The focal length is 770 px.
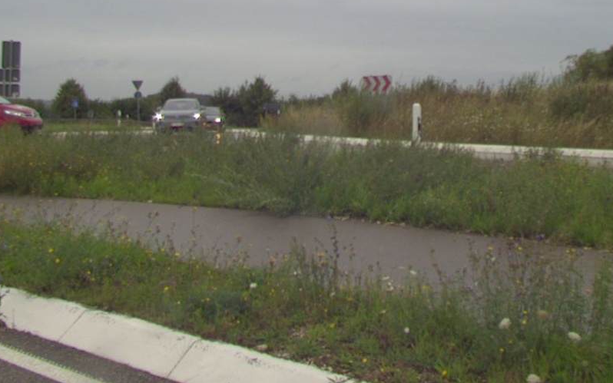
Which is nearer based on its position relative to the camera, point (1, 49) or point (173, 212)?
point (173, 212)

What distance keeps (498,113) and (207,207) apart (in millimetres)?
15363

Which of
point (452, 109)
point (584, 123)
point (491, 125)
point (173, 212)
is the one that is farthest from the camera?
point (452, 109)

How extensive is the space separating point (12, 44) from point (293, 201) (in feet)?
65.5

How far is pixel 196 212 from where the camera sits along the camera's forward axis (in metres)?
9.44

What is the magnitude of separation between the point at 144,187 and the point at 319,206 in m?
3.01

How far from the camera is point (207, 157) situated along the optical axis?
39.8ft

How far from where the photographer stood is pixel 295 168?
9.17 m

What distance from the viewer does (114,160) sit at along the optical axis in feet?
41.0

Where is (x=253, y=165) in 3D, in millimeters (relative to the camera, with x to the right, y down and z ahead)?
(-727, -352, 10428)

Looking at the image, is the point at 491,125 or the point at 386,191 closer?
the point at 386,191

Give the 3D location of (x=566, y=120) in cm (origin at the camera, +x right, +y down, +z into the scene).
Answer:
(724, -190, 2121)

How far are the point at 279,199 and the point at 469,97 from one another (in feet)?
54.0

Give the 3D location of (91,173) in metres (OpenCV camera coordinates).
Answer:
(-3.30, -0.29, 11.86)

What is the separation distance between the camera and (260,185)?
9759 millimetres

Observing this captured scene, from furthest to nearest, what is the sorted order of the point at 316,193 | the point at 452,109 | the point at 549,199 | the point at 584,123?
the point at 452,109
the point at 584,123
the point at 316,193
the point at 549,199

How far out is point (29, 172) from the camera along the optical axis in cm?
1167

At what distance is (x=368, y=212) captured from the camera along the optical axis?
8563 millimetres

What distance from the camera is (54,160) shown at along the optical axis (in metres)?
11.7

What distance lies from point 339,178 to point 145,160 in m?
3.77

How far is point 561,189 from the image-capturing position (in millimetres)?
7289

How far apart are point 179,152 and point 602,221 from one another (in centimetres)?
837

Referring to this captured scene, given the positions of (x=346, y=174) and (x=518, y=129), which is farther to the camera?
(x=518, y=129)
